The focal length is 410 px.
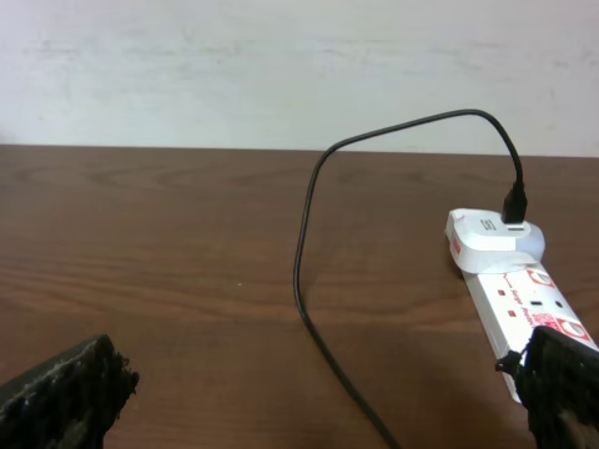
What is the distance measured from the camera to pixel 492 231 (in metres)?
0.319

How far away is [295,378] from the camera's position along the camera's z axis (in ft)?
0.909

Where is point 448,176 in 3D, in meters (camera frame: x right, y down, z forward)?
(0.192, -0.062, 0.512)

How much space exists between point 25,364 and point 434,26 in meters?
0.552

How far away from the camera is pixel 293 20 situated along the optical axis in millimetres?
520

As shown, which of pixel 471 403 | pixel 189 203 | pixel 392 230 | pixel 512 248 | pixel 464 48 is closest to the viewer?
pixel 471 403

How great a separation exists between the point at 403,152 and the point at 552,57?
8.72 inches

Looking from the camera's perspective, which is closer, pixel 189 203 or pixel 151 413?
pixel 151 413

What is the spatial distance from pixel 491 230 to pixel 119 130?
21.73 inches

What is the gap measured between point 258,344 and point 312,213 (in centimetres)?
18.6

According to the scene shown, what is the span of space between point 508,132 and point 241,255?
1.403 ft

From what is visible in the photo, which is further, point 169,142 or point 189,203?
point 169,142

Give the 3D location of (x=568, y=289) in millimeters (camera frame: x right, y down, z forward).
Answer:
(231, 56, 338)

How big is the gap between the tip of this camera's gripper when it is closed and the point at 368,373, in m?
0.199

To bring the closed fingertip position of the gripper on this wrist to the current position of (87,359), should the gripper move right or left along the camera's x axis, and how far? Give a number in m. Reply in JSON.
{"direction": "left", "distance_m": 0.047}

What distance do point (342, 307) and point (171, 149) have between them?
41.8cm

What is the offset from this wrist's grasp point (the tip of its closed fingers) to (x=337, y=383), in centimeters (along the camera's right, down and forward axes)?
(2.3, 7.3, 17.7)

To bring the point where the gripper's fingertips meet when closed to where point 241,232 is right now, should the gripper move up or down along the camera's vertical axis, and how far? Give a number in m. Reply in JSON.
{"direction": "up", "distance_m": 0.026}

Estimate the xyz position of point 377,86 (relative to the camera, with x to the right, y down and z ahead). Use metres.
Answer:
(0.108, -0.190, 0.553)

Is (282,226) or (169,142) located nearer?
(282,226)

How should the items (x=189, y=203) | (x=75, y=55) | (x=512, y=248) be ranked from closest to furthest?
1. (x=512, y=248)
2. (x=189, y=203)
3. (x=75, y=55)

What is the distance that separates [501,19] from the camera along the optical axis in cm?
49.2

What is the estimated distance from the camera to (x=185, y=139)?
2.060ft

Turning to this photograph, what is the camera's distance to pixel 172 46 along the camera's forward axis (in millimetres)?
555

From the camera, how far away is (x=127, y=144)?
64.2 cm

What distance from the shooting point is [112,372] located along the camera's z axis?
92mm

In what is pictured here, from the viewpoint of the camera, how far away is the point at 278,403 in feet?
0.858
